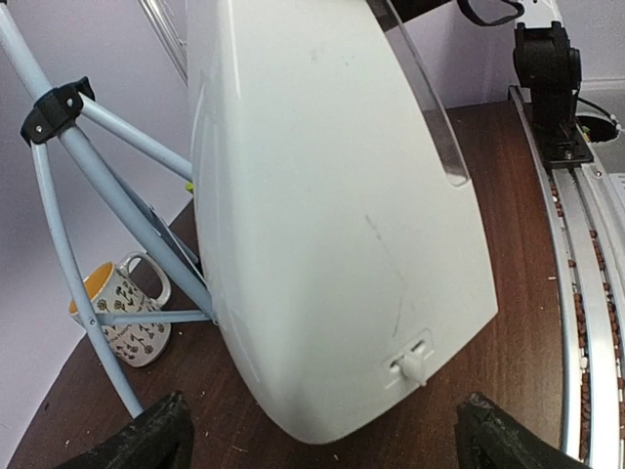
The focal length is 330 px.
> I wonder if the spot at pixel <551, 174> is further away from the camera than the spot at pixel <246, 289>. Reply YES or NO.
YES.
> How much further away from here is the spot at pixel <161, 378> than the spot at pixel <424, 370>? Measure in centimeters. Roughly is fine.
24cm.
> Report the point-to-point distance between the spot at pixel <161, 378> and the spot at pixel <424, 370>. Measure in centimeters. Roughly is fine.
35cm.
